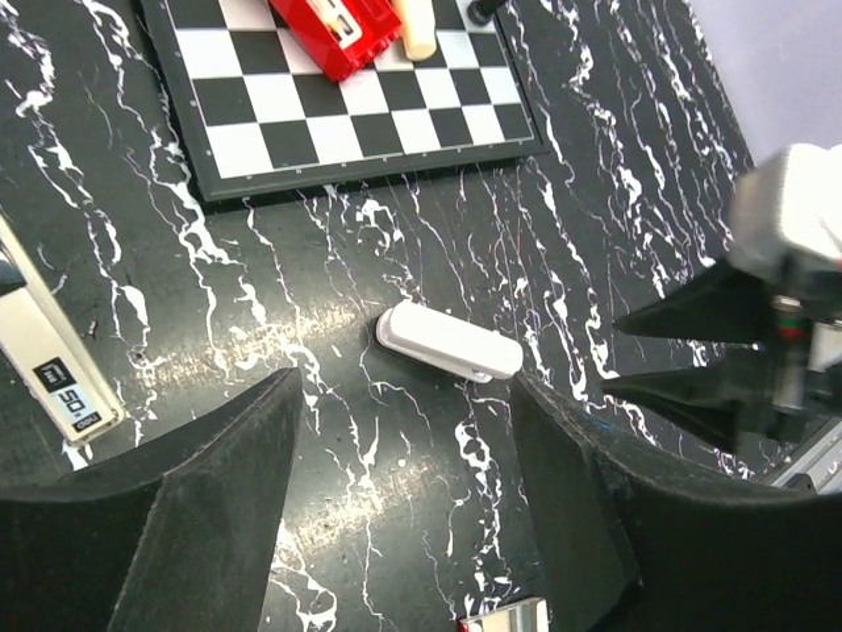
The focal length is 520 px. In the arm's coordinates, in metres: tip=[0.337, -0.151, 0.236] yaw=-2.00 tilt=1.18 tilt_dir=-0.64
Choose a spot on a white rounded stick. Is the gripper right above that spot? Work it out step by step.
White rounded stick: pixel (416, 19)
Going straight down, the gripper lands at: (253, 420)
Offset right in the image ≈ 0.088 m
Offset up in the image ≈ 0.312 m
Image right, in the arm's axes = (cos(yaw), sin(yaw)) = (cos(-2.00), sin(-2.00)) = (-0.416, -0.909)
Image up, in the arm's axes = (-sin(yaw), cos(yaw)) = (0.909, -0.416)
Move = offset right × image right + offset up × image up = 0.088 × (-0.416, -0.909) + 0.312 × (0.909, -0.416) = (0.247, -0.210) m
New position = tip + move = (0.337, -0.151) + (0.247, -0.210) = (0.584, -0.361) m
Length of the move = √(0.247² + (-0.210)²) = 0.324 m
Lined up (within 0.02 m)? 0.324 ≥ 0.02, so no
